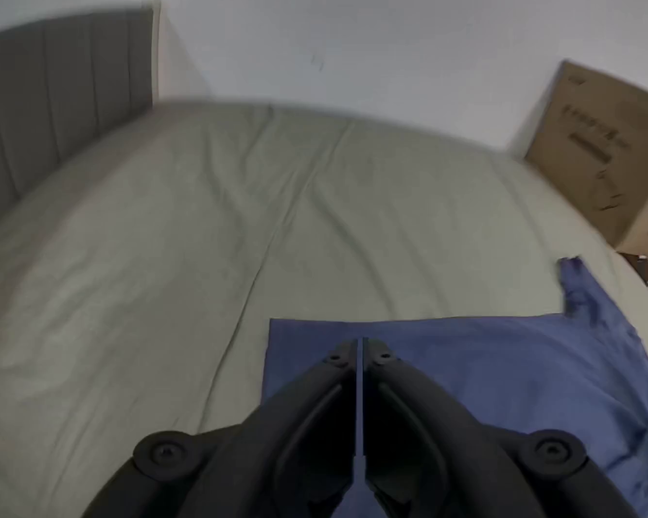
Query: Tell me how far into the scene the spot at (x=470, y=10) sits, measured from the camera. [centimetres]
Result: approx. 55.9 cm
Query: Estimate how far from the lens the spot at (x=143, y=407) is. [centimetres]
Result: approx. 18.2 cm
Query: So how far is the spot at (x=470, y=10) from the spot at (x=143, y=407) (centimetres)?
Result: approx. 117.7 cm
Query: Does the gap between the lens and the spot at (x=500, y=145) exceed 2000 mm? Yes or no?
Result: no
